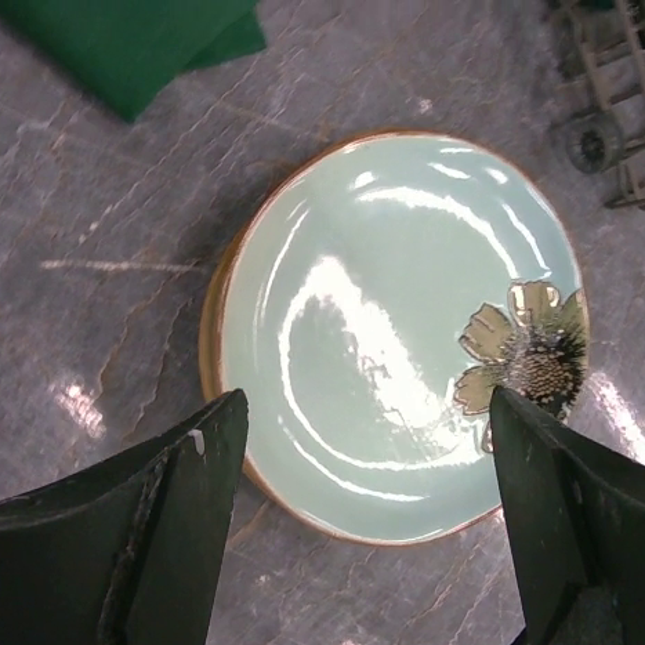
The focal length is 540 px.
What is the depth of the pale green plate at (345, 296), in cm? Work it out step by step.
Physical size: about 19.6 cm
Edges: (275, 498), (515, 169)
Apparent size = sqrt((515 - 275)^2 + (498 - 169)^2) = 407 px
Depth = focal length * physical size / apparent size = 540 * 19.6 / 407 = 26.0 cm
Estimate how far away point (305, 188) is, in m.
0.23
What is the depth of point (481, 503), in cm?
28.1
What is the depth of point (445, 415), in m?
0.28
